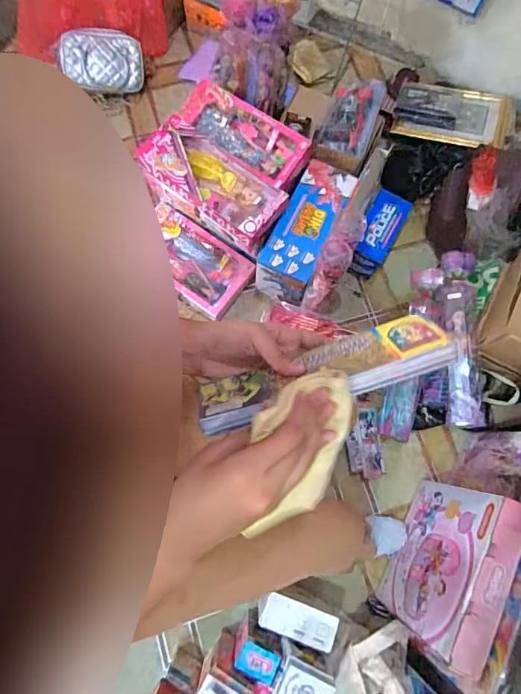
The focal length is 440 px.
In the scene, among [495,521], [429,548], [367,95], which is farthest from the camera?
[367,95]

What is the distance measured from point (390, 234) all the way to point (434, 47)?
0.67 meters

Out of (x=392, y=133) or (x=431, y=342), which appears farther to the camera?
(x=392, y=133)

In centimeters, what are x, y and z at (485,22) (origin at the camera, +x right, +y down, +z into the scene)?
(62.6, -90.4, 121.7)

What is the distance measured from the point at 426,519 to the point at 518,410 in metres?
0.36

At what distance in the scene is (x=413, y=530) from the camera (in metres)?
0.97

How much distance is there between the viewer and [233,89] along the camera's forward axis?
1.12 metres

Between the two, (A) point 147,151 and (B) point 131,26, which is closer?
(A) point 147,151

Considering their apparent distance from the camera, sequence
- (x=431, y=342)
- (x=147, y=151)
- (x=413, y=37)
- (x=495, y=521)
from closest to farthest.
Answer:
(x=431, y=342)
(x=495, y=521)
(x=147, y=151)
(x=413, y=37)

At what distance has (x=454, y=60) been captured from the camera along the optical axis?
4.340ft

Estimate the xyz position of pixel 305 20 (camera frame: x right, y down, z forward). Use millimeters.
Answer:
(142, -1025, 1374)

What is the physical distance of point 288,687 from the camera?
755 mm

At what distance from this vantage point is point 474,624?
715 millimetres

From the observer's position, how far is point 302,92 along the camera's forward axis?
1223mm

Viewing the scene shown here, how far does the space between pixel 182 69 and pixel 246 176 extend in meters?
0.61

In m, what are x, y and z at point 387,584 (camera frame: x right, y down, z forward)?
(0.278, 0.522, 0.961)

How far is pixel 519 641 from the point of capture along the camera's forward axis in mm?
683

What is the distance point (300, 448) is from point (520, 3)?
1.45 metres

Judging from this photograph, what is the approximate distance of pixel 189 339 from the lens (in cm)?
40.4

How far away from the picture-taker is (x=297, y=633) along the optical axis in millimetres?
830

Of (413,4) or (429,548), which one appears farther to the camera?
(413,4)

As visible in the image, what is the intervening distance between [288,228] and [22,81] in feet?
3.57

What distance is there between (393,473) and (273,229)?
0.66m
